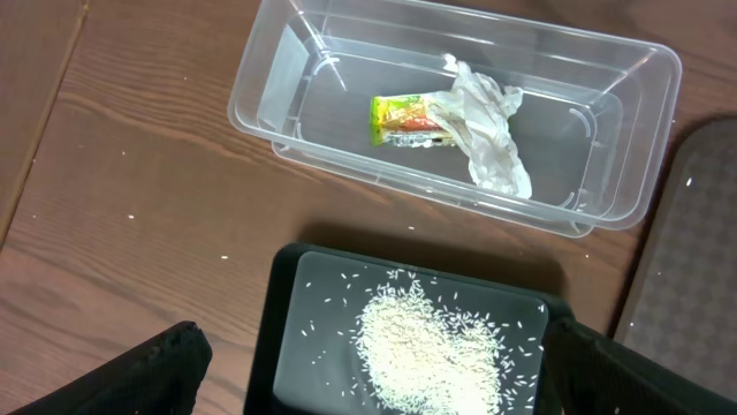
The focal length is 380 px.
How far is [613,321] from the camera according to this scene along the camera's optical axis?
0.333 meters

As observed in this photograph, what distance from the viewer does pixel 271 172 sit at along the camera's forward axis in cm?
41.2

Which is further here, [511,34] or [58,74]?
[58,74]

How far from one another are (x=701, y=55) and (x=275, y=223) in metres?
0.444

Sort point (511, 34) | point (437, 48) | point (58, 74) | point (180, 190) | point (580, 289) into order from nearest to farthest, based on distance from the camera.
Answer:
point (511, 34)
point (580, 289)
point (437, 48)
point (180, 190)
point (58, 74)

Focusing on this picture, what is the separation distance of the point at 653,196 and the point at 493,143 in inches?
6.35

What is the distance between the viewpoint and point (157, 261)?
0.428m

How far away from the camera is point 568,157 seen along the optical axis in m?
0.354

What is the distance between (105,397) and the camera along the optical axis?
61 mm

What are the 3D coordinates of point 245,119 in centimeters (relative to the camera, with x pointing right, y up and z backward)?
(-10.5, 7.4, -31.2)

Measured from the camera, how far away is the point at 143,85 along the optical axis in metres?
0.458

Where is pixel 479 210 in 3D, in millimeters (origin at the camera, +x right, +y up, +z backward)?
(106, -2, -366)

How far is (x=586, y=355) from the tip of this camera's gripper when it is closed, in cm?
4.9

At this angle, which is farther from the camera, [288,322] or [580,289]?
[288,322]

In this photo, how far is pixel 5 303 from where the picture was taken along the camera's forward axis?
46.3 cm

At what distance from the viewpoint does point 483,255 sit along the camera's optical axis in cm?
36.1

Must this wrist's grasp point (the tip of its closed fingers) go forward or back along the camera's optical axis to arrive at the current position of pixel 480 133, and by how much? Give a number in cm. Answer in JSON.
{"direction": "forward", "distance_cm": 22.2}

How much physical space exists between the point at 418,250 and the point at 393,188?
68mm

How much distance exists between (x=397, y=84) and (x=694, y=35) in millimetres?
281

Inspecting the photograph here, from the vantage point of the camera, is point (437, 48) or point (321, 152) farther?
point (437, 48)

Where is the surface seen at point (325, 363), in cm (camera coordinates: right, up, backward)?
(-4.6, -15.6, -37.5)

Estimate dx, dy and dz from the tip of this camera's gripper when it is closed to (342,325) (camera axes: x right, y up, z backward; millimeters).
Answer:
(-28, -84, -280)

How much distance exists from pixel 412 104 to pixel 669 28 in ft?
0.839

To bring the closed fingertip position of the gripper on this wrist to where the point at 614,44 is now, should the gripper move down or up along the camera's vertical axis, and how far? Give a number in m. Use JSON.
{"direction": "up", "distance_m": 0.149}

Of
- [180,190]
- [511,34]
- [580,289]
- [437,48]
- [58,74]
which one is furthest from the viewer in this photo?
[58,74]

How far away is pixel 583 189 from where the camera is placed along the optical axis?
1.144 feet

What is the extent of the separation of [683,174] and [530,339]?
0.203 metres
